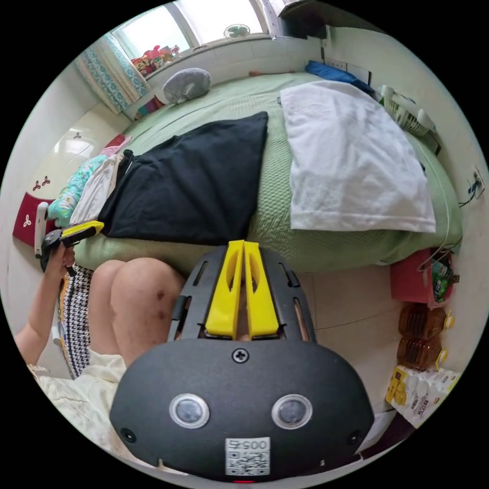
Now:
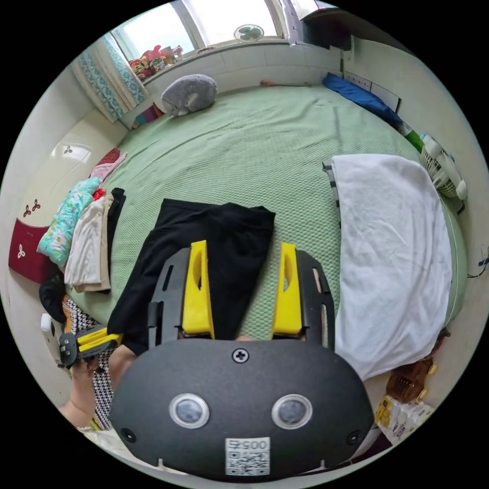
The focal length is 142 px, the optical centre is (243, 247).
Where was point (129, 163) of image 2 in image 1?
[134, 142]
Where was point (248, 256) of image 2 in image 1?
[223, 149]
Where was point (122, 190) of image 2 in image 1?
[131, 151]
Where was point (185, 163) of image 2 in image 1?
[183, 125]
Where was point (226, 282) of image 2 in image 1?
[206, 166]
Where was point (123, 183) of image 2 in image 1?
hidden
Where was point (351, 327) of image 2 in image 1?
[300, 154]
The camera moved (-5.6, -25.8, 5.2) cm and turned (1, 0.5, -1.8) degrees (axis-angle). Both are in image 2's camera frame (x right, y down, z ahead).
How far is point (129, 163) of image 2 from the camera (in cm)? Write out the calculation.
Same point in image 1: (134, 142)
Lens distortion: too large to triangulate
Depth by eye ≈ 63.7 cm
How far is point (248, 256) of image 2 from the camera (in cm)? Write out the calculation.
Same point in image 1: (223, 149)
Lens distortion: too large to triangulate
Depth by eye ≈ 26.2 cm
